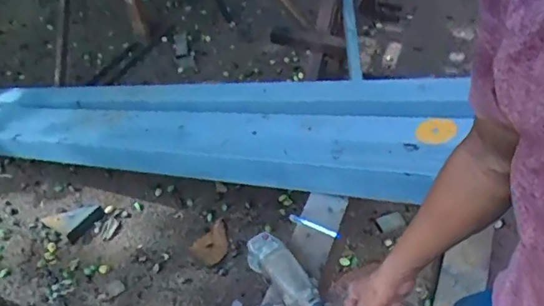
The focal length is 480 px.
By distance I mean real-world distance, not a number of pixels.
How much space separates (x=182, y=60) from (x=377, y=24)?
43.03 inches

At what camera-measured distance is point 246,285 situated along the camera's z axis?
5.171ft

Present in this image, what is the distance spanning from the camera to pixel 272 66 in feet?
8.127

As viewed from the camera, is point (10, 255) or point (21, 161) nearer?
point (10, 255)

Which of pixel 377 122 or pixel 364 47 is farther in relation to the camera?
pixel 364 47

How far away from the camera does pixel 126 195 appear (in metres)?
1.888

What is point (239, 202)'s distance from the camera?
1797mm

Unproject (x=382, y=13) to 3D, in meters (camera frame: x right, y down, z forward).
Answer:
(0.622, -0.788, 2.717)

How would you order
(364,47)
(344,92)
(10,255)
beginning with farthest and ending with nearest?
(364,47), (10,255), (344,92)

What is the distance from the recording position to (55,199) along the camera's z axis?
1919 millimetres

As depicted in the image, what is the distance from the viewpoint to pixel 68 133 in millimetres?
1665

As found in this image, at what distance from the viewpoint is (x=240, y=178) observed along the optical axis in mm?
1307

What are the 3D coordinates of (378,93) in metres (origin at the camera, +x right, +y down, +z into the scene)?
(0.291, -0.163, 1.315)

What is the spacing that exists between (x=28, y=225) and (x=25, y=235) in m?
0.057

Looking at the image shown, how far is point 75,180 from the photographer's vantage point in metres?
2.042

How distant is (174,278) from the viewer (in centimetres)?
159.9

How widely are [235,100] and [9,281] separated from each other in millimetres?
1008

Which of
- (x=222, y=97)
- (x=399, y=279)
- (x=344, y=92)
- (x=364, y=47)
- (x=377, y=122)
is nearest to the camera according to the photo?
(x=399, y=279)

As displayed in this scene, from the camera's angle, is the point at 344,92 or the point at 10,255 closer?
the point at 344,92

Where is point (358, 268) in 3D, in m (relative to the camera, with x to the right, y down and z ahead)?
(0.284, 0.378, 1.579)

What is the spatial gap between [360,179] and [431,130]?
19.6 cm

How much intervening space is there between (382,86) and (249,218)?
0.693 metres

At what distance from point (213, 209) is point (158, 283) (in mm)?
340
